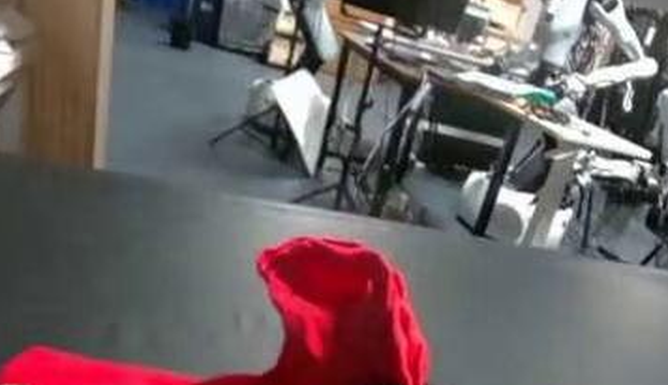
Q: Depth of pixel (64, 111) from the viewer?
A: Roughly 1.10 metres from the viewpoint.
Q: How much distance lies between pixel (325, 130) and pixel (661, 370), point to point?
A: Looks like 3.01 metres.
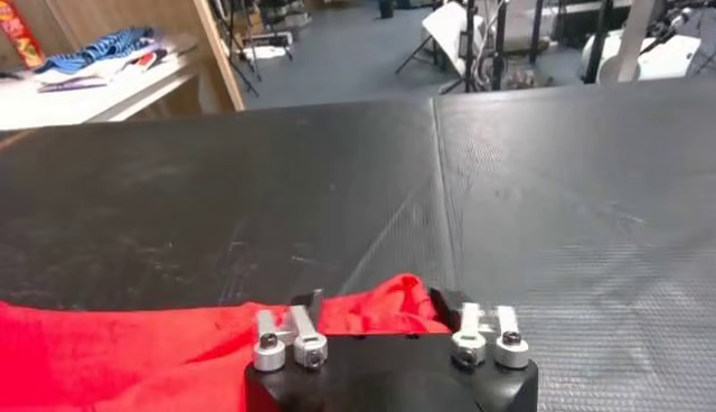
Q: Depth of pixel (663, 30) from the viewer?
A: Roughly 1.47 metres from the viewpoint.
Q: How much distance lies between pixel (505, 179) and pixel (116, 246), point to point?
A: Looks like 0.34 metres.
